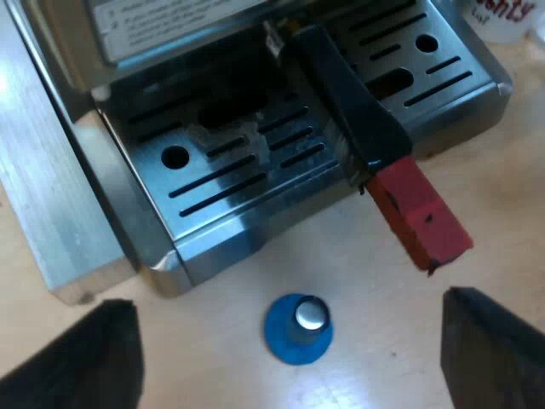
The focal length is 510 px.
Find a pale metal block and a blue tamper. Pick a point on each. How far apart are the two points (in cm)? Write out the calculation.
Pale metal block: at (51, 221), depth ≈ 34.1 cm
Blue tamper: at (299, 328), depth ≈ 31.6 cm
Offset across the image ≈ 17.4 cm
Depth offset = 34.1 - 31.6 = 2.5 cm
Total distance = √(offset across the image² + depth offset²) = √(17.4² + 2.5²) = 17.6 cm
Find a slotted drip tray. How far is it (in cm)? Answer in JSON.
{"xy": [221, 179], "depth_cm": 35.8}
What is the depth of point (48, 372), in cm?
8.5
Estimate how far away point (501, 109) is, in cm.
43.0
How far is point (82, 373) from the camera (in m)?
0.09
